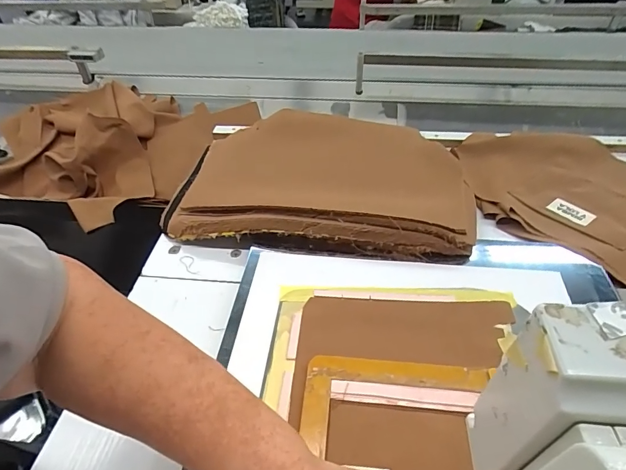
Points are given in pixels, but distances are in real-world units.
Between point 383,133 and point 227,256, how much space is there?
33.5 cm

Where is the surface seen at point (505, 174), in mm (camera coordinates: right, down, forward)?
(312, -98, 634)

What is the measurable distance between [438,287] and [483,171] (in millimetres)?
252

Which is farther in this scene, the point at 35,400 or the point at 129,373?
the point at 35,400

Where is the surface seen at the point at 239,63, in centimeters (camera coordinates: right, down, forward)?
(-21.7, -50.6, 115.5)

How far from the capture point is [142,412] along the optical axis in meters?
0.267

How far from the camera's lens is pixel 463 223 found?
54.6cm

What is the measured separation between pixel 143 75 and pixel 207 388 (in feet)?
3.175

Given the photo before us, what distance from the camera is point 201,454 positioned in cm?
27.0

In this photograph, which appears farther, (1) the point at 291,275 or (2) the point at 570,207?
(2) the point at 570,207

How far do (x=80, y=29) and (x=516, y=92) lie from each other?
1408mm

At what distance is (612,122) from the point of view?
0.881 metres

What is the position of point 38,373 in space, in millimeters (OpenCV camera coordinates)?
(-195, 98, 276)

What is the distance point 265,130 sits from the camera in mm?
712

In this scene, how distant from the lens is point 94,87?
1.006 metres

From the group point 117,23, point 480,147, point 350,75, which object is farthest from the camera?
point 117,23

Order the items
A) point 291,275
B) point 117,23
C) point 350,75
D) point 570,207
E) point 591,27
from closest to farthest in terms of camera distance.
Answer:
point 291,275 → point 570,207 → point 350,75 → point 591,27 → point 117,23

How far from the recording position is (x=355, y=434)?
0.359 meters

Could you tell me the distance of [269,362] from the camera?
418 millimetres

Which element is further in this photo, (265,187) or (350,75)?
(350,75)

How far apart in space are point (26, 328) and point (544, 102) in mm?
1054

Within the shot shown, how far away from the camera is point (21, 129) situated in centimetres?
98.8

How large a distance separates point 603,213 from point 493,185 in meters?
0.153
